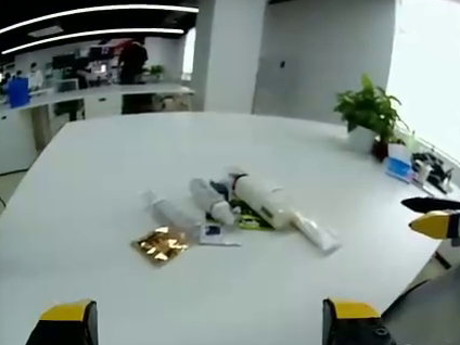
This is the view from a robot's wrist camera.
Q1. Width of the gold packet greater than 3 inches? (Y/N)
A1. N.

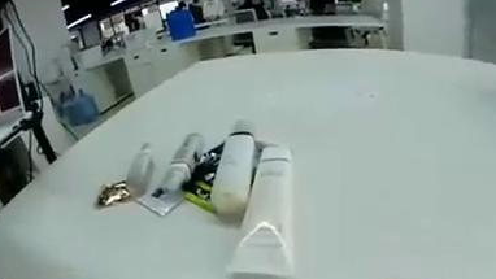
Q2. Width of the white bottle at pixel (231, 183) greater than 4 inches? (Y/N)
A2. N.

